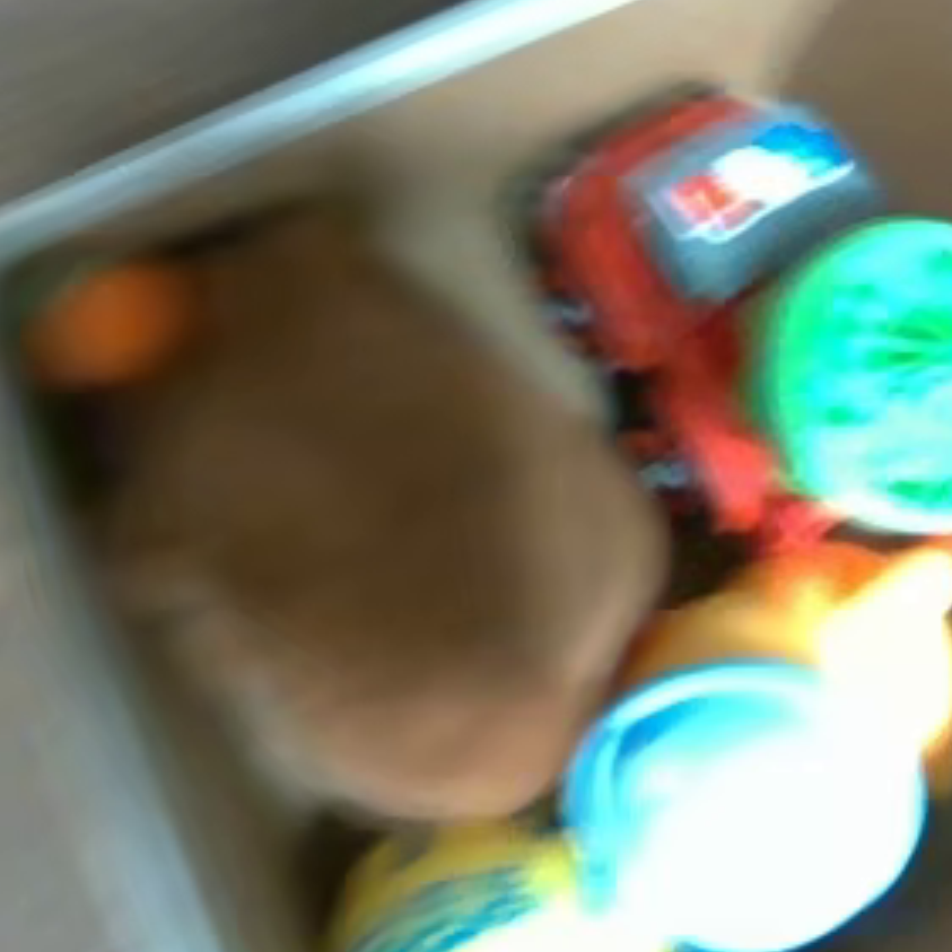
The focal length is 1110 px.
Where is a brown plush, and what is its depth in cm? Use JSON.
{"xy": [381, 526], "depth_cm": 17.9}
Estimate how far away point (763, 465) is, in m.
0.201
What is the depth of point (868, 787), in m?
0.177
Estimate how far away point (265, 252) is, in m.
0.200
